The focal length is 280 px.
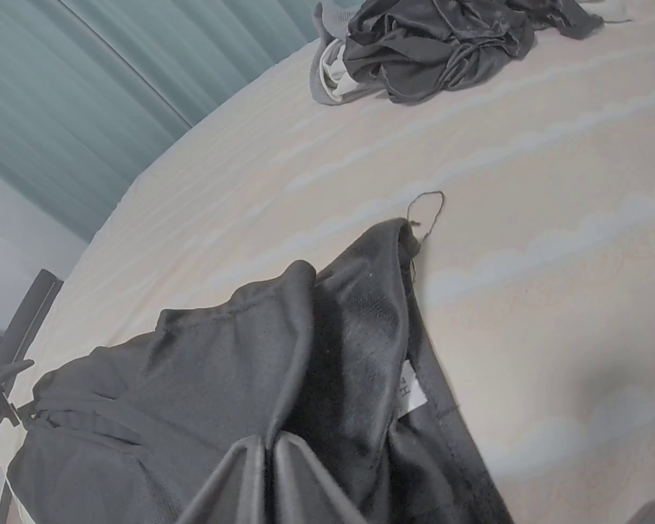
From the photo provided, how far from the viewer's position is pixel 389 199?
19.1 cm

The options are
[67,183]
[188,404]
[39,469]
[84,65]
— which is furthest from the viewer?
[67,183]

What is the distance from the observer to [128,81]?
45.65 inches

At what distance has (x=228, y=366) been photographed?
0.451 ft

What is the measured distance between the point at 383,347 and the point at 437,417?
0.118ft

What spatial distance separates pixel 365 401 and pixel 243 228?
0.679 ft

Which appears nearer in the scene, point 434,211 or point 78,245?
point 434,211

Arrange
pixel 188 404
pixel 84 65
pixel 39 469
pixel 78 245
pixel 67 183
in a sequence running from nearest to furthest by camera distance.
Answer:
pixel 188 404, pixel 39 469, pixel 84 65, pixel 67 183, pixel 78 245

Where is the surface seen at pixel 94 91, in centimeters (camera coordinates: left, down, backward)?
(129.1, -108.0, -113.5)

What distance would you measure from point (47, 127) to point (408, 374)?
7.780 ft

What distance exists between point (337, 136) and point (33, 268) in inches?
106.63

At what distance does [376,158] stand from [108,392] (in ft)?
1.059

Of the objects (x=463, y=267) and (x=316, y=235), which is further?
(x=316, y=235)

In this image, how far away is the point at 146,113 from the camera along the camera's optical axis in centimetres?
132.3

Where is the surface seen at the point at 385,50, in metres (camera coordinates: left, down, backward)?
(-0.063, -0.200, -0.236)

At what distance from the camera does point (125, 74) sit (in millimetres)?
1126

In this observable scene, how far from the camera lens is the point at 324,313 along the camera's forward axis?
0.130m

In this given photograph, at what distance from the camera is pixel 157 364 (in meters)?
0.166

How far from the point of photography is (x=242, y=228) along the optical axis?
26.3 centimetres

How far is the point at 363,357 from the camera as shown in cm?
11.1

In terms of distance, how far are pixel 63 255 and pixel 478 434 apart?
2.901 m

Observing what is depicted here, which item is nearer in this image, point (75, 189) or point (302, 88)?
point (302, 88)

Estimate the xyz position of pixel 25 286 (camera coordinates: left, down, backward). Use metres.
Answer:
(2.450, 0.129, -1.421)
